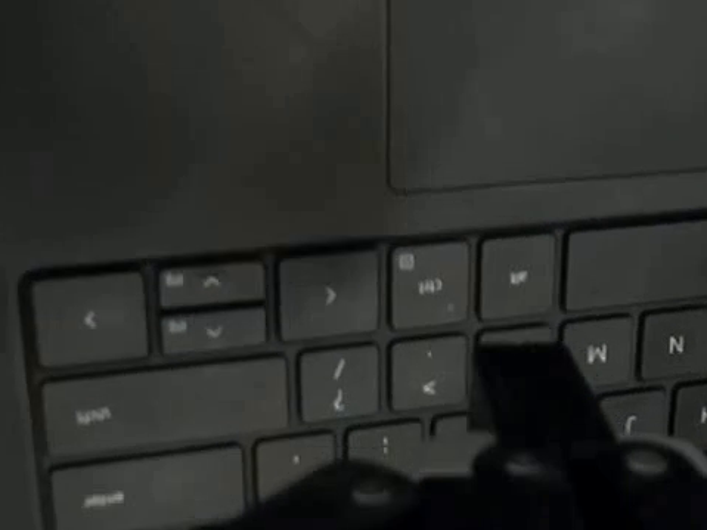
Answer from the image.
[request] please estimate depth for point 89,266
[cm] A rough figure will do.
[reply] I'd estimate 20 centimetres.
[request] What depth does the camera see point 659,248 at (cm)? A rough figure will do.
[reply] I'd estimate 23 centimetres.
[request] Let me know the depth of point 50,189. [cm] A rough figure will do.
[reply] It's 19 centimetres away.
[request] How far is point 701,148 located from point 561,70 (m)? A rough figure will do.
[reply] 0.04 metres
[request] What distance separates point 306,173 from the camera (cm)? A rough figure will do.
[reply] About 20 centimetres from the camera.
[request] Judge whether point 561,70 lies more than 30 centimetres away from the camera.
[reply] no
